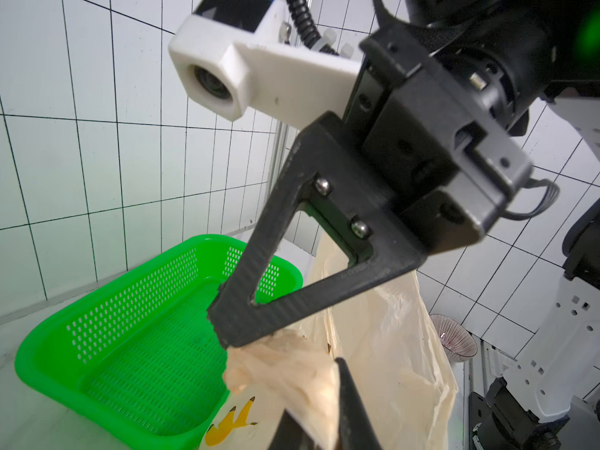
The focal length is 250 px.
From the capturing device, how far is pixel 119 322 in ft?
1.386

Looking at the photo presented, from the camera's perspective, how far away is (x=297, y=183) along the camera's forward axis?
0.308 ft

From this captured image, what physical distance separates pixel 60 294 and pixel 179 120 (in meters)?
0.392

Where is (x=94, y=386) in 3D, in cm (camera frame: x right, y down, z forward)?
(-28.6, 21.2, 37.0)

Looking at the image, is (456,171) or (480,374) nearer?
(456,171)

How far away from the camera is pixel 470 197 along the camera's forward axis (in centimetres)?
7.1

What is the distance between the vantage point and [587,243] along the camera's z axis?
260 millimetres

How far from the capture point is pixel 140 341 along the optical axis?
44.1cm

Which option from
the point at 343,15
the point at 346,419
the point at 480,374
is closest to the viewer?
the point at 346,419

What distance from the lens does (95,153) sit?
470 millimetres

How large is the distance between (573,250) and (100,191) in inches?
28.76

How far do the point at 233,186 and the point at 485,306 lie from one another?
759mm

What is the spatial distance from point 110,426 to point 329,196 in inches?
12.89

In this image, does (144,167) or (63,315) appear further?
(144,167)

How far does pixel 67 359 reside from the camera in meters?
0.355

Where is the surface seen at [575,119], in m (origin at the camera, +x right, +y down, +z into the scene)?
(0.182, -0.066, 0.156)

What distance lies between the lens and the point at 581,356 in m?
0.277

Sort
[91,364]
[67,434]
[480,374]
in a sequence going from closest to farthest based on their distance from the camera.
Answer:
[67,434] < [91,364] < [480,374]

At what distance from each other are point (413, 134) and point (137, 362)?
0.496m

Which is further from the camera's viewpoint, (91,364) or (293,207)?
(91,364)

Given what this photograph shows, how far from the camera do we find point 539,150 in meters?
0.506

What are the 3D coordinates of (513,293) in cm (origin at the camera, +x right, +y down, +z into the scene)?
(52.1, 15.7, 58.3)

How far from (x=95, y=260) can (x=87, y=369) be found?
8.87 inches
